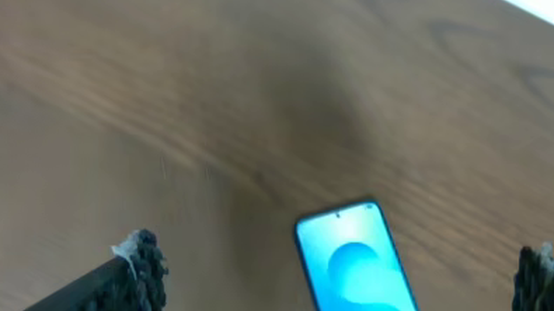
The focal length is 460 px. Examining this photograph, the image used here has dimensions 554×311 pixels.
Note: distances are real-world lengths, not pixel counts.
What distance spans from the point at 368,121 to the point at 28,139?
0.267m

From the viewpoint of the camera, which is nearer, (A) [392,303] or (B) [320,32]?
(A) [392,303]

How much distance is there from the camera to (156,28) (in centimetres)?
40.9

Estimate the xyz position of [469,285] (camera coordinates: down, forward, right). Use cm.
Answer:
(10.8, 36.8, 15.9)

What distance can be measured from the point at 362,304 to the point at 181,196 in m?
0.156

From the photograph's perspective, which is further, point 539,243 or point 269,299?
point 539,243

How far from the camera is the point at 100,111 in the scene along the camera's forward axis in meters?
0.372

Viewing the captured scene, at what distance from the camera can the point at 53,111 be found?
366 mm

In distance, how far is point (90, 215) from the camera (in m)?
0.343

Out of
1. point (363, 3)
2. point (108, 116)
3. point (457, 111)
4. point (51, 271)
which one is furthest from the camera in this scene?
point (363, 3)

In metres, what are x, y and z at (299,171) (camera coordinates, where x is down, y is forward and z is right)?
(0.013, 0.381, 0.020)

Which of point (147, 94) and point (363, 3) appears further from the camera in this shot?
point (363, 3)

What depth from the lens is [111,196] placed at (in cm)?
35.0

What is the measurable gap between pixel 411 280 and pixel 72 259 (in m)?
0.246

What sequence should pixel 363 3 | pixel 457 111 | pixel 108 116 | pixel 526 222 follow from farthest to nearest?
pixel 363 3
pixel 457 111
pixel 526 222
pixel 108 116

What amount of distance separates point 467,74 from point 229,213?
28.5 cm

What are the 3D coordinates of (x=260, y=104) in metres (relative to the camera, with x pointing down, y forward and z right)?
(-0.045, 0.398, -0.013)

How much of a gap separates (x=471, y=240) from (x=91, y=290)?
36.4 centimetres

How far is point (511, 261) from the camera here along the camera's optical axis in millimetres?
382

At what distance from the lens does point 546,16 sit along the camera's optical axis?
0.506 m

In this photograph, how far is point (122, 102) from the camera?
0.378 meters

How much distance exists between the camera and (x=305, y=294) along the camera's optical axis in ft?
1.134

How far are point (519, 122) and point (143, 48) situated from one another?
0.371 metres
